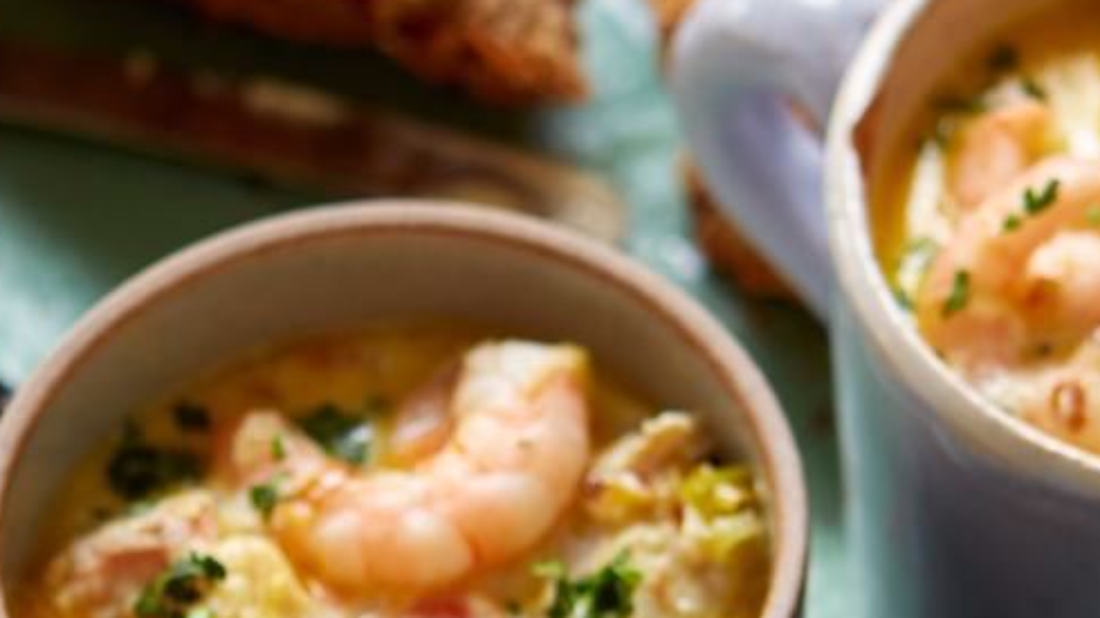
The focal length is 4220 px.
(1) Quick one: depth of the cooked shrimp @ x=456, y=482?
1. 919 millimeters 2. 295 millimeters 3. 431 millimeters 4. 630 millimeters
Solution: 3. 431 millimeters
